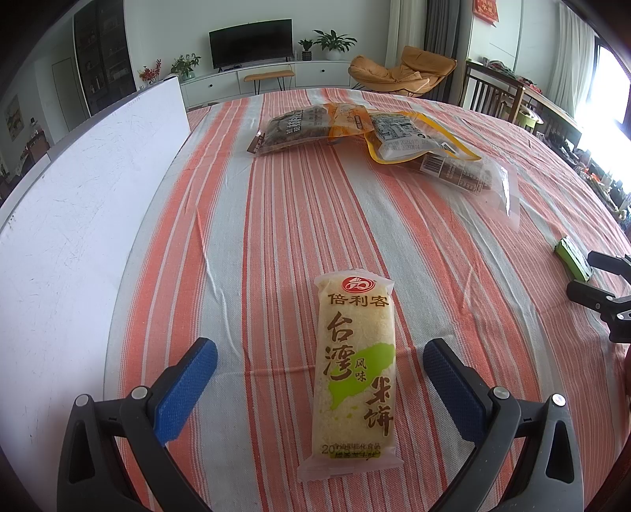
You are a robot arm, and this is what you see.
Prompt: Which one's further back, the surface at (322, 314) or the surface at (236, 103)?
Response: the surface at (236, 103)

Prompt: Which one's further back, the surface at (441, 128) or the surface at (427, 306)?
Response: the surface at (441, 128)

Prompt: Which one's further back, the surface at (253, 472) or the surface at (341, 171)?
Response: the surface at (341, 171)

